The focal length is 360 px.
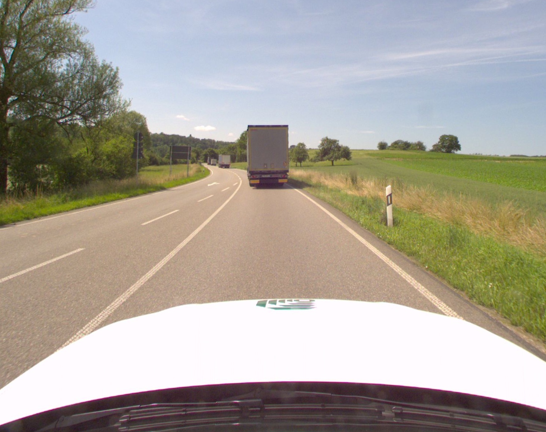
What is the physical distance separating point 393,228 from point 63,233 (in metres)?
7.59

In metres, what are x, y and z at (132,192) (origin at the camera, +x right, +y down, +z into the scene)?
(-7.48, -1.27, 19.51)

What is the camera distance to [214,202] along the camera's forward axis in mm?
14964

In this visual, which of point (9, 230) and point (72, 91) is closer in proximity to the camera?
point (9, 230)

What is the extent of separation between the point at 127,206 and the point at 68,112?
1262 cm

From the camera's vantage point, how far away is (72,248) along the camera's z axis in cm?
712

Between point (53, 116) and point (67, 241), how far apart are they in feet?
73.6

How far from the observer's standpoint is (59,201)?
1599 centimetres

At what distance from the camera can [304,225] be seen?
29.8 feet

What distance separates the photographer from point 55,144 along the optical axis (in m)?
22.8

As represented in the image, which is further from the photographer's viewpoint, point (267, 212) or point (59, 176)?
point (59, 176)

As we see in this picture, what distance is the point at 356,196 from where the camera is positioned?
566 inches

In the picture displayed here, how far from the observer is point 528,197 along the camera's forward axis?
2036 centimetres

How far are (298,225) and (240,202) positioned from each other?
5795 millimetres

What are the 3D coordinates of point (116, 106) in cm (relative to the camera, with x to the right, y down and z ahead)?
(-1194, -826, 2693)

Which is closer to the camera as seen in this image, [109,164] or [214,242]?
[214,242]

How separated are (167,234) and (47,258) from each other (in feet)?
8.17

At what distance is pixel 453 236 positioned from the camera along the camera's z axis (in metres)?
6.52

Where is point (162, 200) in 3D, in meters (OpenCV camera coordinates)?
(-5.00, -0.75, 16.56)

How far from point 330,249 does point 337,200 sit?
765 cm

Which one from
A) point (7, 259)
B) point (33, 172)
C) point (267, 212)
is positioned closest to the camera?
point (7, 259)

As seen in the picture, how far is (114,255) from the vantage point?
6.46m

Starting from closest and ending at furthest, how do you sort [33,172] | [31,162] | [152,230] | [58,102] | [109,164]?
1. [152,230]
2. [31,162]
3. [33,172]
4. [58,102]
5. [109,164]
